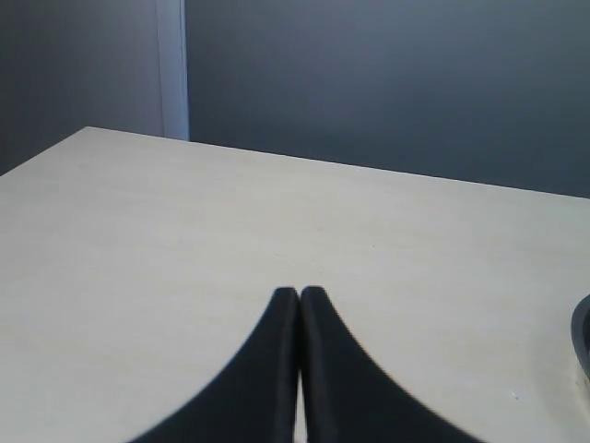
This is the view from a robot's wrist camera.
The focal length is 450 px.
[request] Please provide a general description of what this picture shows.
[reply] The picture shows a mostly bare, pale flat surface in front of a dark blue-grey background, with part of a dark, curved object at the right edge.
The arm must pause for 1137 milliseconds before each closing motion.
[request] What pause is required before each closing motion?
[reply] The required pause is 1137 milliseconds.
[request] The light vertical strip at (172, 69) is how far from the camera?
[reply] approx. 88.3 centimeters
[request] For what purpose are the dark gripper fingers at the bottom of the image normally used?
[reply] Grasping and holding objects.
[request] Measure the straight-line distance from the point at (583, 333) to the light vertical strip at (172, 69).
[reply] approx. 78.7 centimeters
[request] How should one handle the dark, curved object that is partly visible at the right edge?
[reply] It should be brought fully into view before any attempt is made to grasp it gently.
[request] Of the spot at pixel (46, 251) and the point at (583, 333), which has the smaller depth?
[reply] the point at (583, 333)
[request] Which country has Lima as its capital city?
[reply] Lima is the capital city of Peru.
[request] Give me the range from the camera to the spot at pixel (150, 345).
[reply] approx. 36.4 centimeters
